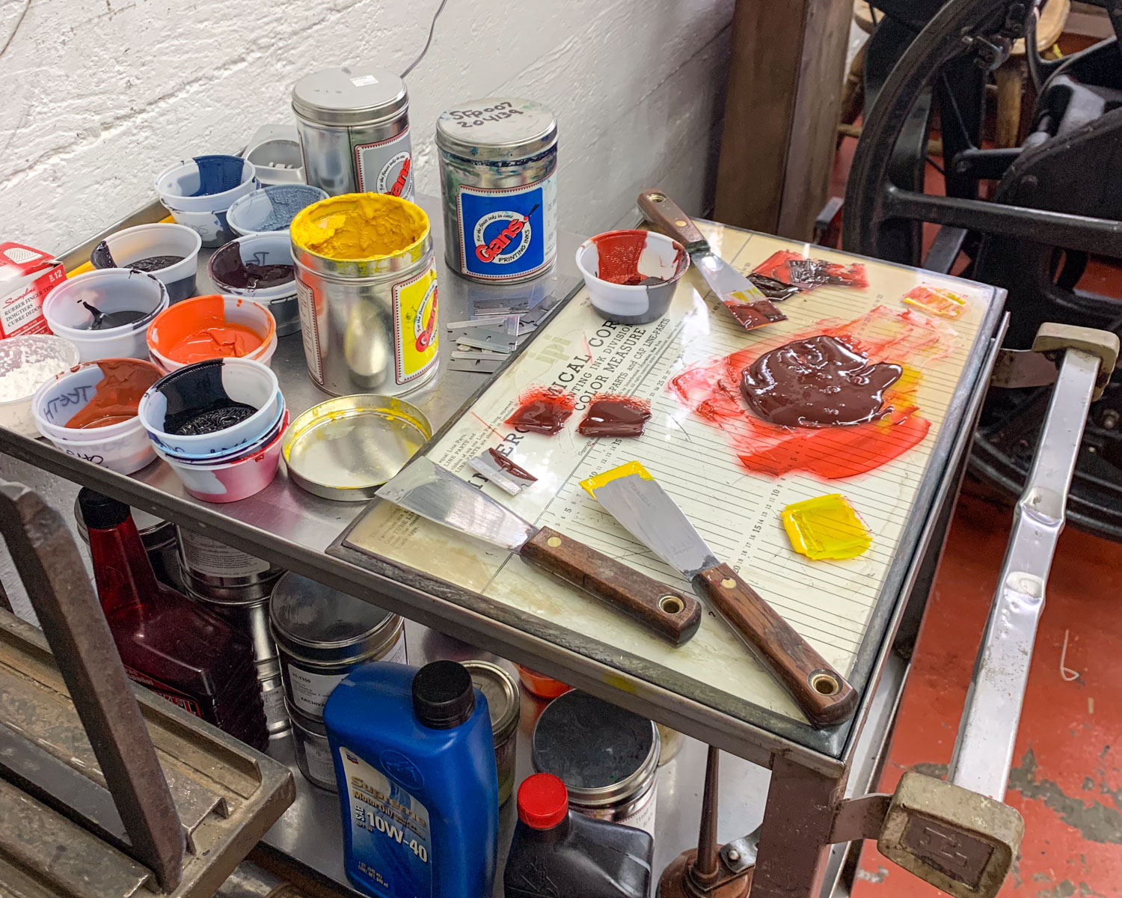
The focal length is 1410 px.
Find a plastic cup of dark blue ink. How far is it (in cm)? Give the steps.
Pixel: (155, 255)
Opposite edges: (98, 244), (197, 264)
Size in pixels = √((197 - 98)² + (264 - 244)²) = 101 px
Real size ≈ 7.9 cm
Distance = focal length × real size / size in pixels = 1410 × 7.9 / 101 = 110.3 cm
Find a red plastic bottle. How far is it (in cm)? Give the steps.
Pixel: (170, 630)
Opposite edges: (78, 493), (262, 749)
Size in pixels = √((262 - 78)² + (749 - 493)²) = 315 px
Real size ≈ 23.4 cm
Distance = focal length × real size / size in pixels = 1410 × 23.4 / 315 = 104.7 cm
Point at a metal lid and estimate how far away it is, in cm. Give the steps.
Pixel: (325, 621)
Opposite edges: (269, 606), (388, 637)
Size in pixels = √((388 - 269)² + (637 - 606)²) = 123 px
Real size ≈ 9.1 cm
Distance = focal length × real size / size in pixels = 1410 × 9.1 / 123 = 104.3 cm
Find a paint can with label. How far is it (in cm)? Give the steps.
Pixel: (366, 294)
Opposite edges: (352, 193), (379, 393)
Size in pixels = √((379 - 352)² + (393 - 193)²) = 202 px
Real size ≈ 14.1 cm
Distance = focal length × real size / size in pixels = 1410 × 14.1 / 202 = 98.4 cm
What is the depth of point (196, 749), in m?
0.86
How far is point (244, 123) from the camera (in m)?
1.27
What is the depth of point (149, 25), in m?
1.14
